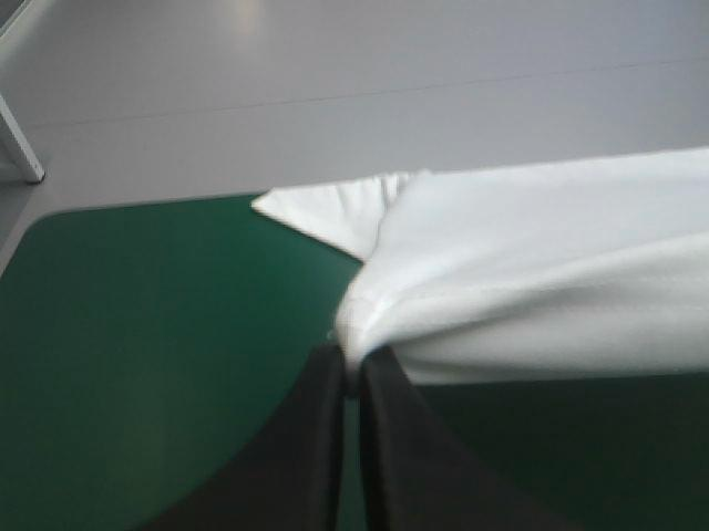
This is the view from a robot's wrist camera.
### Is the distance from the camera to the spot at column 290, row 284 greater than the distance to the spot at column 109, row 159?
no

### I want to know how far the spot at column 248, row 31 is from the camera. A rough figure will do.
2.8 m

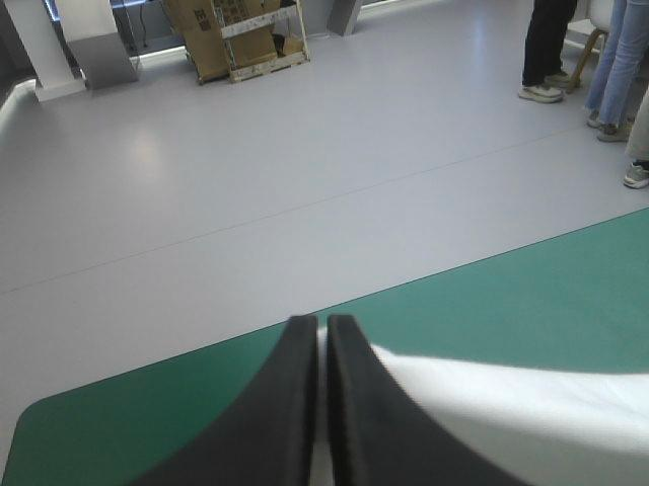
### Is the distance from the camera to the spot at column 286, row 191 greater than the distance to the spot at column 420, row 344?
yes

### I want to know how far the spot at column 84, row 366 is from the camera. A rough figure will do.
1.9 m

